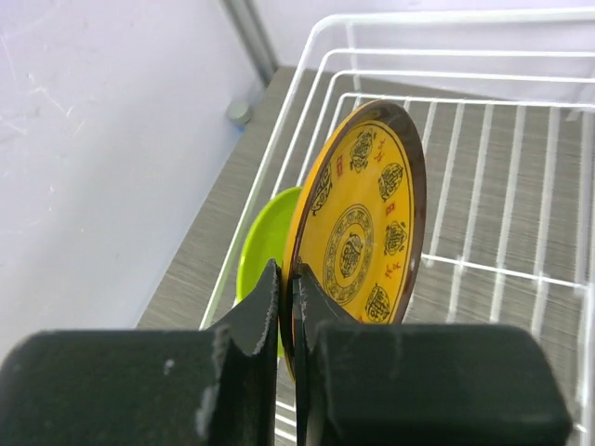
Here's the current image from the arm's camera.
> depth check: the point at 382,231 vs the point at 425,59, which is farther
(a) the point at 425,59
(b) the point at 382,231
(a) the point at 425,59
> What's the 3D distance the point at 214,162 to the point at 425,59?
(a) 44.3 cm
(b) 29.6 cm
(b) 29.6 cm
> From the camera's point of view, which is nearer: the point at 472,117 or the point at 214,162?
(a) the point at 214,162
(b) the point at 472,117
(b) the point at 472,117
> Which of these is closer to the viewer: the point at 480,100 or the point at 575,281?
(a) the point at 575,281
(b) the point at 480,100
(a) the point at 575,281
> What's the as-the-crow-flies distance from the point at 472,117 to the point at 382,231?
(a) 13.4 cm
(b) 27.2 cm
(b) 27.2 cm
